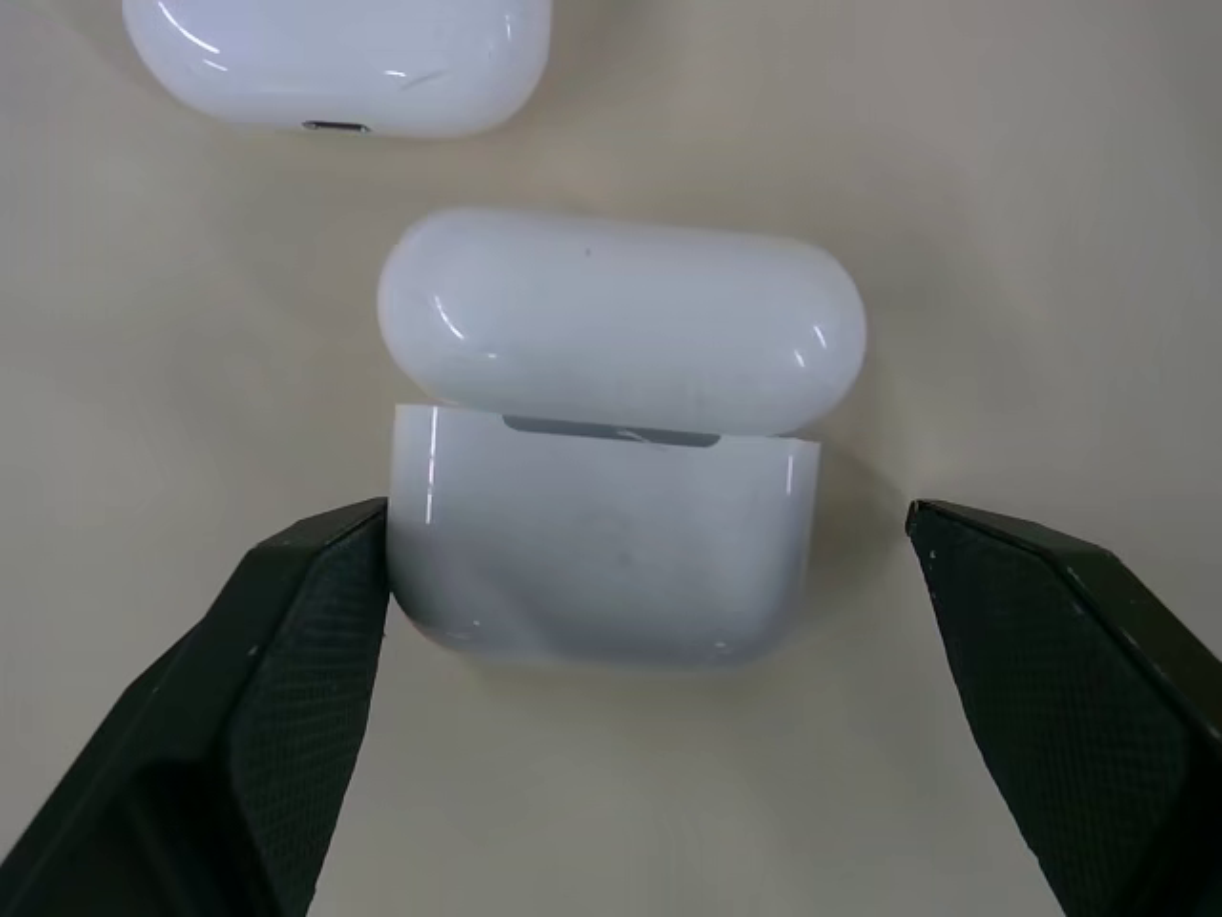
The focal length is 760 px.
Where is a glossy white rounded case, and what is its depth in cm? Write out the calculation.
Location: (409, 67)
Opposite edges: (151, 68), (543, 68)
Size in pixels = 543 − 151 = 392 px
Actual size ≈ 4.7 cm
Distance = focal length × actual size ÷ size in pixels = 760 × 4.7 ÷ 392 = 9.1 cm
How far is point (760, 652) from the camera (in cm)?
8.6
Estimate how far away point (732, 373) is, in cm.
7.6
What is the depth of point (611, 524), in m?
0.082
